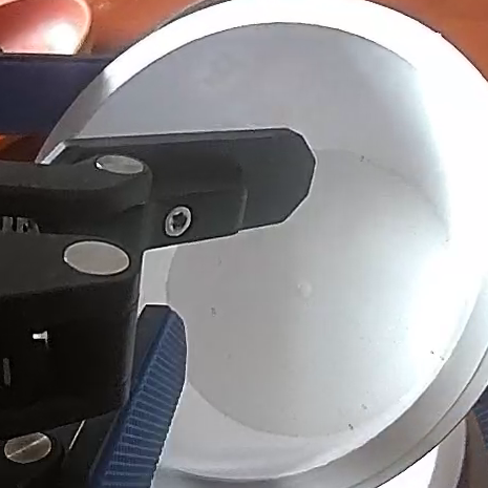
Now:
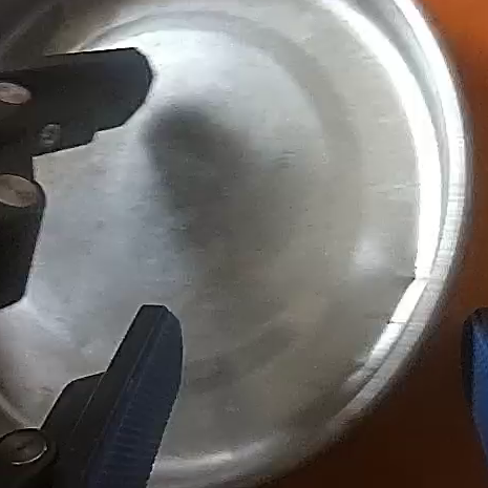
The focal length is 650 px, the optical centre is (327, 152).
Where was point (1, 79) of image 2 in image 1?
moved
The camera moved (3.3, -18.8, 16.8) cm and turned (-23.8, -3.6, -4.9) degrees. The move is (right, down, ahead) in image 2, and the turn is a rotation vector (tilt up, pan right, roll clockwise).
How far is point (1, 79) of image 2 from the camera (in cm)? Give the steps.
Same point in image 1: it moved, so can't triangulate
Depth ~ 10.5 cm
